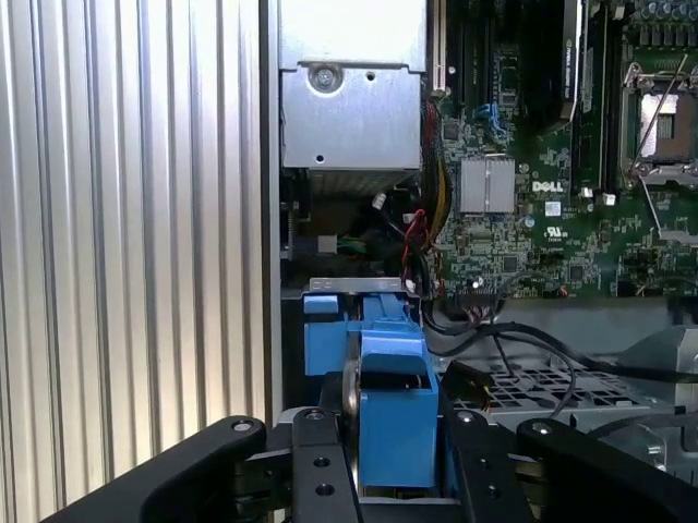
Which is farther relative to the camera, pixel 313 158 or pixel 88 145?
pixel 88 145

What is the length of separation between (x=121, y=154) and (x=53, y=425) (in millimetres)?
239

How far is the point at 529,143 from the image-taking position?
348mm

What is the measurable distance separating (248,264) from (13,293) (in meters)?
0.196

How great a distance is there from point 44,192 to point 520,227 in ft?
1.286

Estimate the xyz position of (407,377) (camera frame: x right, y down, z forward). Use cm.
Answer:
(1.6, 3.1, 12.1)

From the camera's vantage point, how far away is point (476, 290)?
353 mm

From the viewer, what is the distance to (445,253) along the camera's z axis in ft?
1.148

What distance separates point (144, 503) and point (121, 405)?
13.44 inches

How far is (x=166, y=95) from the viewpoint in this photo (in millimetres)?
349

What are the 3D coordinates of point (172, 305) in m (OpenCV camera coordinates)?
(-0.151, 0.033, 0.366)

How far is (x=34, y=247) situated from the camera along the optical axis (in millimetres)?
353

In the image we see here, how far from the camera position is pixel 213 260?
14.33 inches

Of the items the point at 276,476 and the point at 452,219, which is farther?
the point at 452,219

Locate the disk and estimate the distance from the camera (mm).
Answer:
[389,365], 119 mm

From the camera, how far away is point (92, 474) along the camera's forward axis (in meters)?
0.371

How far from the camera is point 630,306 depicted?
378 mm

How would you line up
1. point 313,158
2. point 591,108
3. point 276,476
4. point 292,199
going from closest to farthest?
point 276,476 → point 313,158 → point 292,199 → point 591,108
